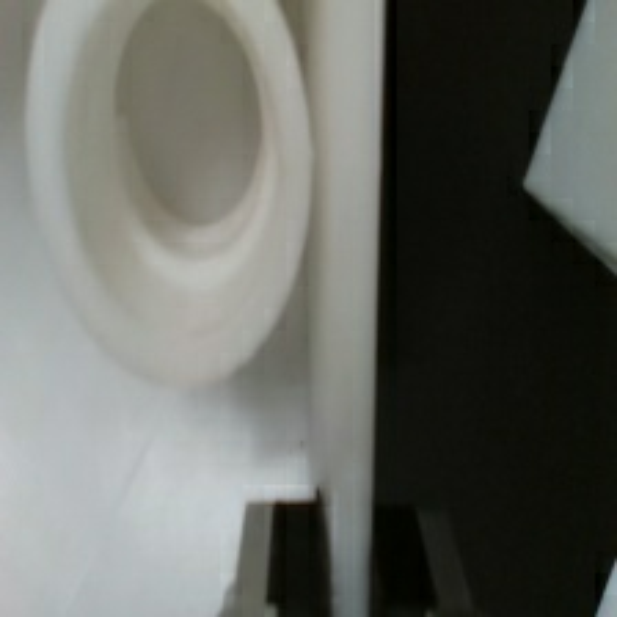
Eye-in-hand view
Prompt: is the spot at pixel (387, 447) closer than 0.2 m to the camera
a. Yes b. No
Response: a. Yes

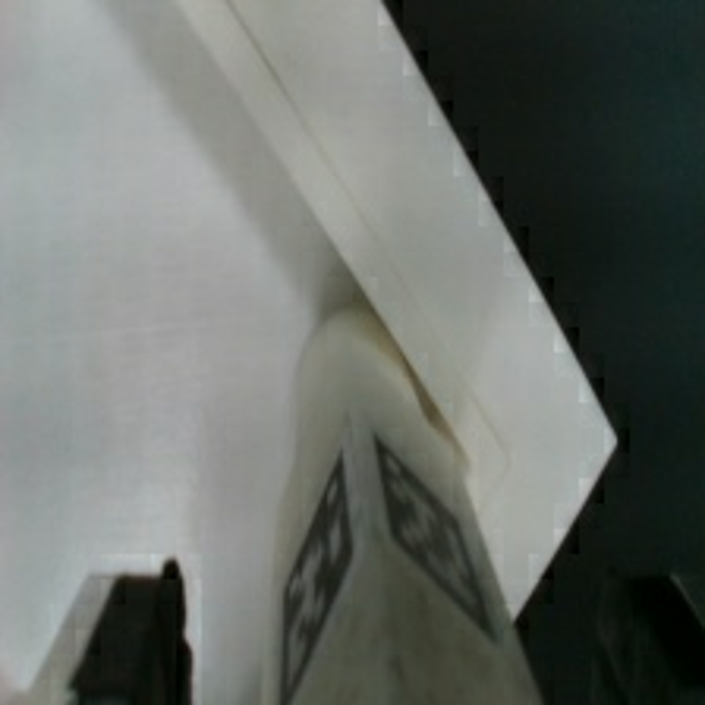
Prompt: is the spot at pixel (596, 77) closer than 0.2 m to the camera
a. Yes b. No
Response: a. Yes

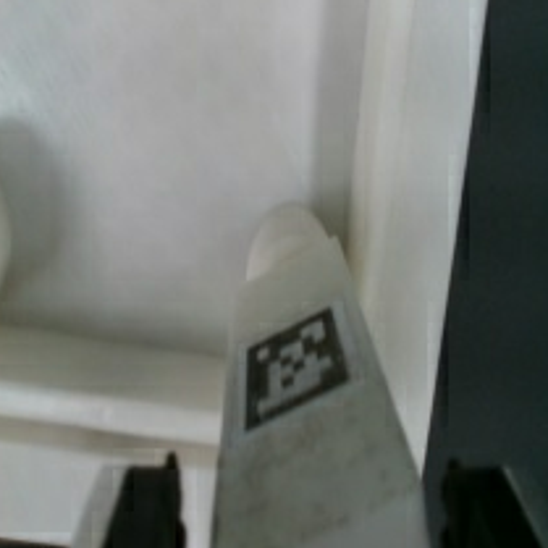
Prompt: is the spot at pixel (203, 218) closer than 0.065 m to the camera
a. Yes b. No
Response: b. No

